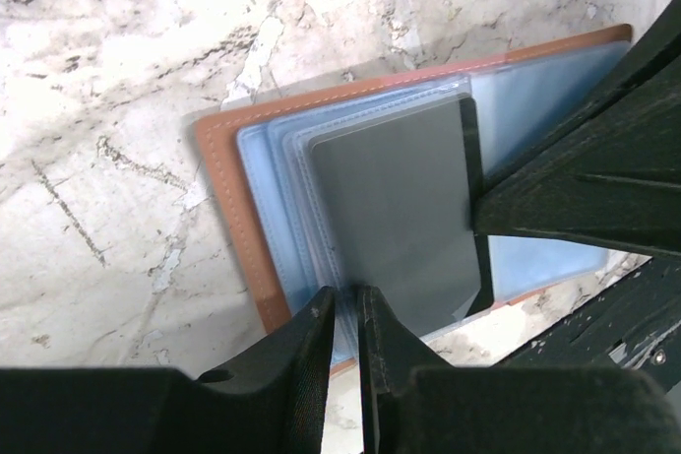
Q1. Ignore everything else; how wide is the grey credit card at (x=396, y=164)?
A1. 0.049 meters

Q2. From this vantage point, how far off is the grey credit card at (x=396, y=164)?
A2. The grey credit card at (x=396, y=164) sits about 0.138 meters away.

